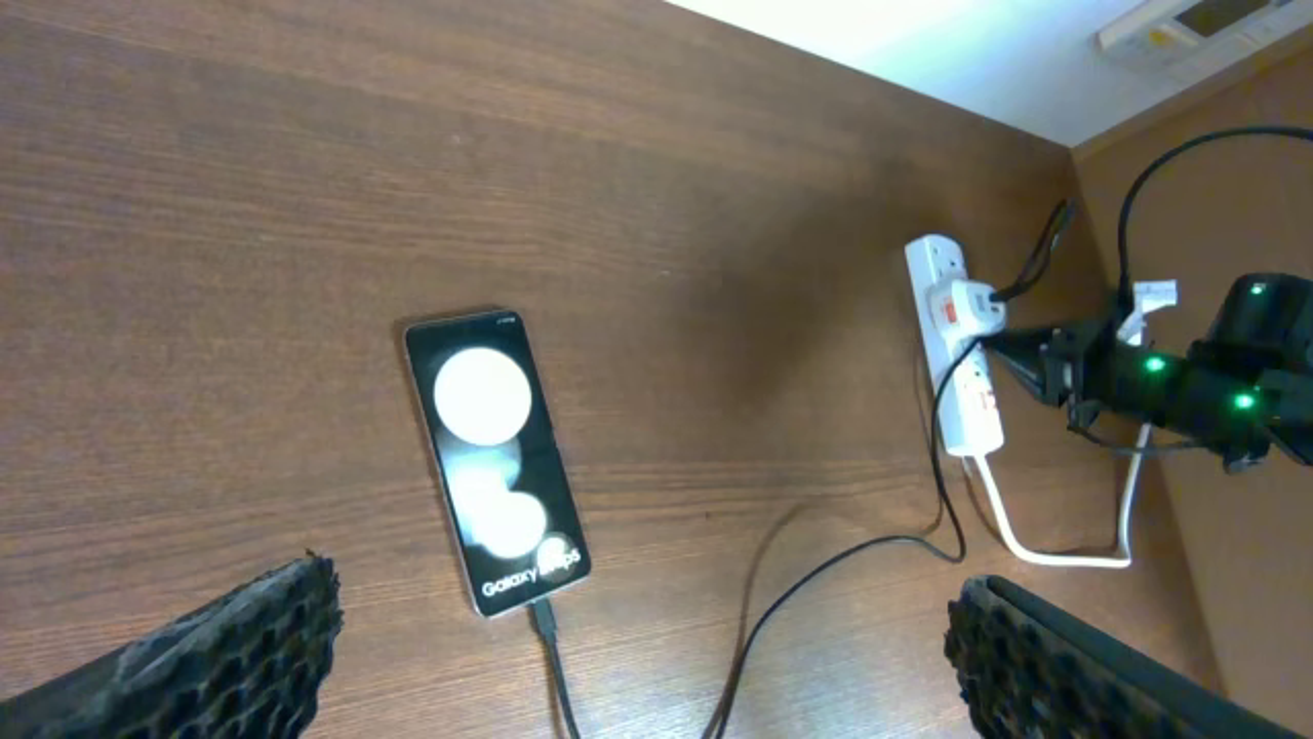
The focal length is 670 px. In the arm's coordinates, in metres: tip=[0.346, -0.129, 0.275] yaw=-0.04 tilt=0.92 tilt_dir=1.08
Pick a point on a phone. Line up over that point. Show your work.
Phone: pixel (513, 510)
Where the gripper would land: (362, 602)
Error right in the image ≈ 0.072 m
Error up in the image ≈ 0.051 m
Image right, in the arm's axes = (cos(yaw), sin(yaw)) = (cos(-0.04), sin(-0.04)) = (0.999, -0.040)
Image up, in the arm's axes = (-sin(yaw), cos(yaw)) = (0.040, 0.999)
Move = error right * image right + error up * image up = 0.072 * (0.999, -0.040) + 0.051 * (0.040, 0.999) = (0.074, 0.048) m
New position = tip + move = (0.346, -0.129) + (0.074, 0.048) = (0.420, -0.081) m
Length of the move = sqrt(0.074^2 + 0.048^2) = 0.088 m
Lined up before the move (within 0.02 m)? 0.088 >= 0.02, so no
